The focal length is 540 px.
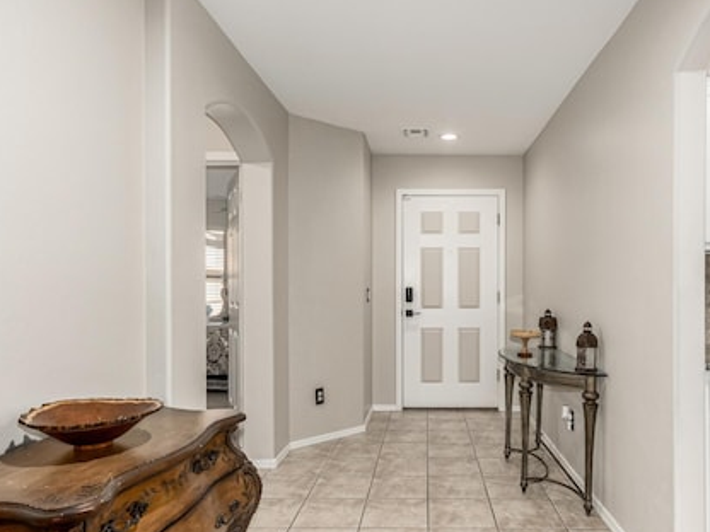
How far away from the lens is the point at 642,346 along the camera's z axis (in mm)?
2214

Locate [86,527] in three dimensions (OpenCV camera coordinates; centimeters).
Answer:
(-53, 52, 113)

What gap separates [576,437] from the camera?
10.5 ft

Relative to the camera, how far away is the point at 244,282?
371 cm

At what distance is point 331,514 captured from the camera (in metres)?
2.90

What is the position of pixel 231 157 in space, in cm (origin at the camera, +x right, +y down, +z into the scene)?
(-87, -78, 413)

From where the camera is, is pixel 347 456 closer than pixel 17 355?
No

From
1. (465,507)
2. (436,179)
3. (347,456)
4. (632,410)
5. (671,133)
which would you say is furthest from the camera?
(436,179)

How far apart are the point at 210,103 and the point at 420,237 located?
2.89 m

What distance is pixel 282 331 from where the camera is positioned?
3920 mm

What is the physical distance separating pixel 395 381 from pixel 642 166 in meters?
3.47

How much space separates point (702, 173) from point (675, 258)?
0.33 m

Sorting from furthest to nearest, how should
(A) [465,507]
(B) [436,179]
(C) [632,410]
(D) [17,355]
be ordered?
(B) [436,179] > (A) [465,507] > (C) [632,410] > (D) [17,355]

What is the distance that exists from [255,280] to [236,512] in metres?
2.10

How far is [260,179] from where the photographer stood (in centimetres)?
375

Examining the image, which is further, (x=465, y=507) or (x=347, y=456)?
(x=347, y=456)

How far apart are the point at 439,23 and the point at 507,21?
1.08ft

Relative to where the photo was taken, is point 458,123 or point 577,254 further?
point 458,123

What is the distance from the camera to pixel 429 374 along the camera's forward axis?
17.1 feet

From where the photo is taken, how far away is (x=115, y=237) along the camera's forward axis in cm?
206

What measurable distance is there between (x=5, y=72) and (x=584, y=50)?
8.49ft

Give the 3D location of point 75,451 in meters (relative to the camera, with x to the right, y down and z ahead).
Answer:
(-0.68, 0.46, 1.42)

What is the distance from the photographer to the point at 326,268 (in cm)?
433
